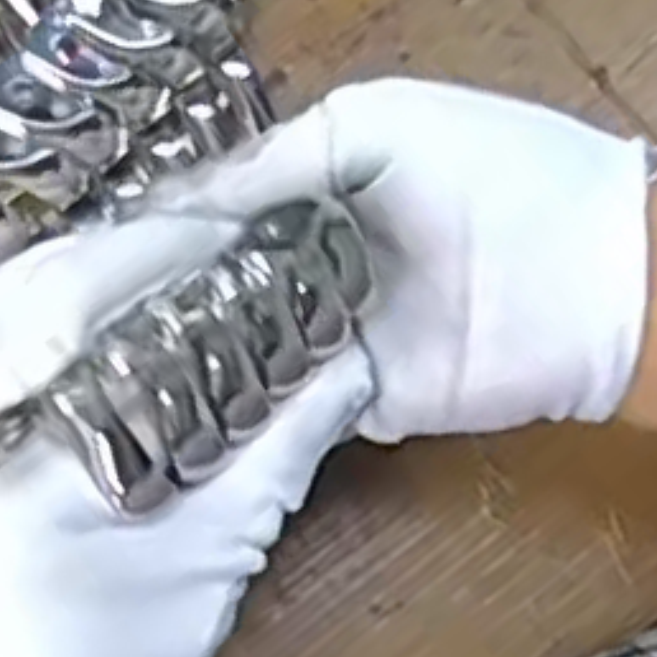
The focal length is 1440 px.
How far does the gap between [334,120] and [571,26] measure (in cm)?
14.9

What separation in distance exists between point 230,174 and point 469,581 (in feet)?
0.485

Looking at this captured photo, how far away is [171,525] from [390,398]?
0.062 m

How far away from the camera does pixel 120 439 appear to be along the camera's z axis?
28.6 centimetres

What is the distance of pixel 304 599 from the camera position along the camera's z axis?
1.315 ft

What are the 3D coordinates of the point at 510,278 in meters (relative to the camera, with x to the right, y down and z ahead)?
(0.039, -0.011, 0.311)

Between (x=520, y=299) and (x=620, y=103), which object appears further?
(x=620, y=103)

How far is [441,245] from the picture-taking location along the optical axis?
314 millimetres

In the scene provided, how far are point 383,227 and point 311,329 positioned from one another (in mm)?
30

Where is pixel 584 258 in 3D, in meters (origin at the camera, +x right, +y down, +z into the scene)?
(0.055, -0.015, 0.311)

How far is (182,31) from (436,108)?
0.202ft

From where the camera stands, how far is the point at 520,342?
316 mm

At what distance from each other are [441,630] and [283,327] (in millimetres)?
139

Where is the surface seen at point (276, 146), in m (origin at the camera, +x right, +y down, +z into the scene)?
(-0.012, -0.042, 0.326)

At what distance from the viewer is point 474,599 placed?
409 mm

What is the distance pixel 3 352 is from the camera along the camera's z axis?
0.956ft

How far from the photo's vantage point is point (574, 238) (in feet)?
1.015

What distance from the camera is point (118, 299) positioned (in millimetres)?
296

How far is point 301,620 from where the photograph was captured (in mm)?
400

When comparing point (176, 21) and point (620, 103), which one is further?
point (620, 103)

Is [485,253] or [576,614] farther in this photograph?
[576,614]
